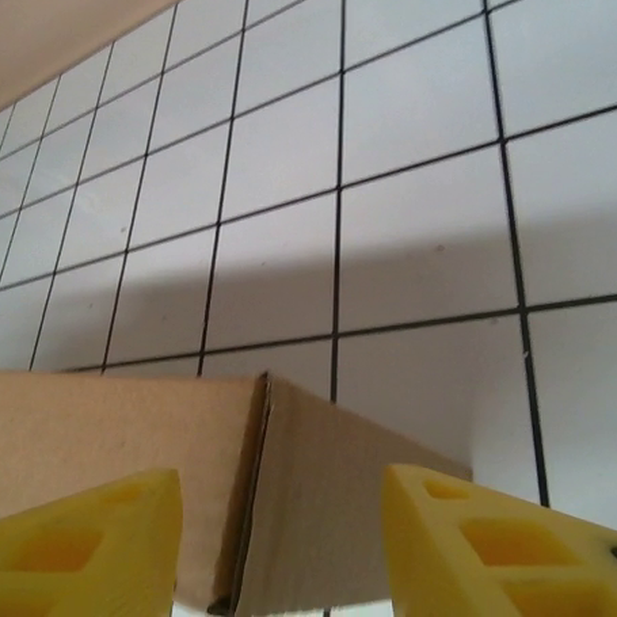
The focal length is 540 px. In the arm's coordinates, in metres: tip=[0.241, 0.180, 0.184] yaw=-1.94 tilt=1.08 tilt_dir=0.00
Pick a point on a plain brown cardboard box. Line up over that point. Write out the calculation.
Plain brown cardboard box: at (280, 468)
Spot straight below the gripper: (517, 545)
Error right in the picture: about -0.014 m
Error up in the picture: about 0.009 m
Picture right, in the arm's axes = (cos(yaw), sin(yaw)) = (cos(-1.94), sin(-1.94)) = (-0.361, -0.933)
Picture up, in the arm's axes = (-sin(yaw), cos(yaw)) = (0.933, -0.361)
Move = error right * picture right + error up * picture up = -0.014 * (-0.361, -0.933) + 0.009 * (0.933, -0.361) = (0.013, 0.010) m
Goal = tip + move = (0.241, 0.180) + (0.013, 0.010) = (0.254, 0.190) m
Distance to move = sqrt(0.013^2 + 0.010^2) = 0.016 m
Lined up to begin with (within 0.02 m)? 0.016 < 0.02, so yes
